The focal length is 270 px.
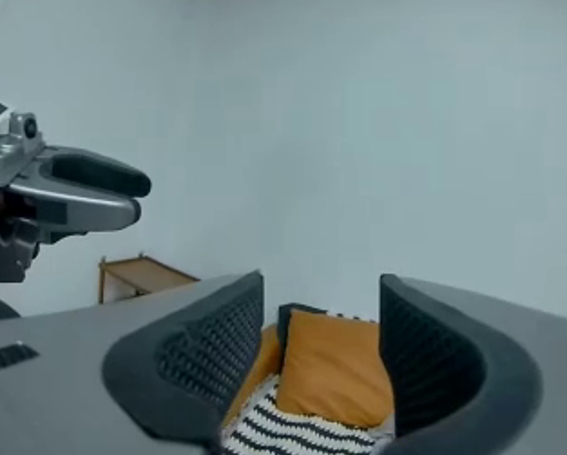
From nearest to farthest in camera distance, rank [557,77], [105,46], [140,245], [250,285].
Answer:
1. [250,285]
2. [557,77]
3. [105,46]
4. [140,245]

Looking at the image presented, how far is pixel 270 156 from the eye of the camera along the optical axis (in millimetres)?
1272

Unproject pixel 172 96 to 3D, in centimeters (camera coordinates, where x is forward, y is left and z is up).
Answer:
(144.9, 67.9, 73.0)

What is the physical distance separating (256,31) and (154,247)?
136.3 centimetres

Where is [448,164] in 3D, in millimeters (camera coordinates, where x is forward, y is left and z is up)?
(986, -676, 227)

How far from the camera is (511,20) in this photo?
0.755 m

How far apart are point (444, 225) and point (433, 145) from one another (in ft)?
1.099

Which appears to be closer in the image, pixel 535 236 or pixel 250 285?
pixel 250 285

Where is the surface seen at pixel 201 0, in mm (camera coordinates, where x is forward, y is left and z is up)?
(1282, 560, 1344)

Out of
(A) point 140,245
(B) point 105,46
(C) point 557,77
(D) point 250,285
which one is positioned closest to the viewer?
(D) point 250,285

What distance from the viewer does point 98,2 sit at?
88.4 cm

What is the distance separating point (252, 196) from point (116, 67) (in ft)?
3.107

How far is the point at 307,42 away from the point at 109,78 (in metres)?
1.014

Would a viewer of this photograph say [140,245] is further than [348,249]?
Yes

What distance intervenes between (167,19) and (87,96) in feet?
2.151

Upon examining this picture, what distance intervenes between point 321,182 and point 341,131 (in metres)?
0.245

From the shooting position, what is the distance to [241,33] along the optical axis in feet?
4.130

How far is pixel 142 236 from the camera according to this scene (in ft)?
5.122

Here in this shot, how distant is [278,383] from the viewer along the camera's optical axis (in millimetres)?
1127

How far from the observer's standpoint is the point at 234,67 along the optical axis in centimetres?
129.6

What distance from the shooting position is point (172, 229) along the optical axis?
1546 millimetres

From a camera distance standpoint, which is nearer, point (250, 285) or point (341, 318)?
point (250, 285)

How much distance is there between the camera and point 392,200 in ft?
3.584
